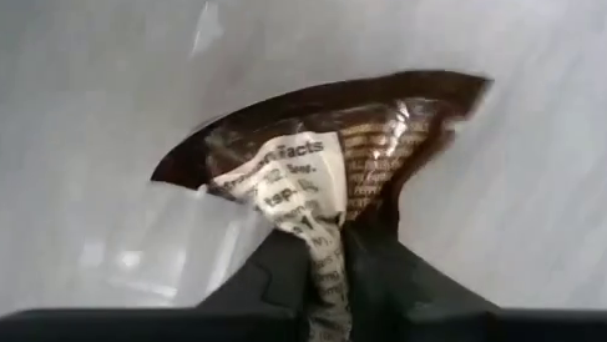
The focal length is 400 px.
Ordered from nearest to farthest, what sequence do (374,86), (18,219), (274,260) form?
(274,260) → (374,86) → (18,219)

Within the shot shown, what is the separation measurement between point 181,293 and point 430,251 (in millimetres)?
88

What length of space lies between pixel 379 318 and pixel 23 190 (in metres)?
0.109

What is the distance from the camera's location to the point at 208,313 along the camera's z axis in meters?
0.034

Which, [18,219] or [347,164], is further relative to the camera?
[18,219]

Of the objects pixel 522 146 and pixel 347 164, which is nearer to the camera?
pixel 347 164

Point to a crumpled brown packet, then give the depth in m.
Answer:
(325, 169), 0.093 m

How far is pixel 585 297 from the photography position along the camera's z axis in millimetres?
164

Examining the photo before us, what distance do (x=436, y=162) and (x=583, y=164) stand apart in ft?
0.170

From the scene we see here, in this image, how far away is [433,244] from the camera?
0.143 meters

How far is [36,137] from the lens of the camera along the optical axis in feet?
0.362

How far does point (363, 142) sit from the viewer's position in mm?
95

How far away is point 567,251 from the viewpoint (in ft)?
0.499

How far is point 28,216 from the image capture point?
120 millimetres

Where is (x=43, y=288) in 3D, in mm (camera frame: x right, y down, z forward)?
(-87, 39, 131)

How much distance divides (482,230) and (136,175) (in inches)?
4.58

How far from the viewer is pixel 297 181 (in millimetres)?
94

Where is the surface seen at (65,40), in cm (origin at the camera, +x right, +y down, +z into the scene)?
(-6.2, -3.4, 10.1)
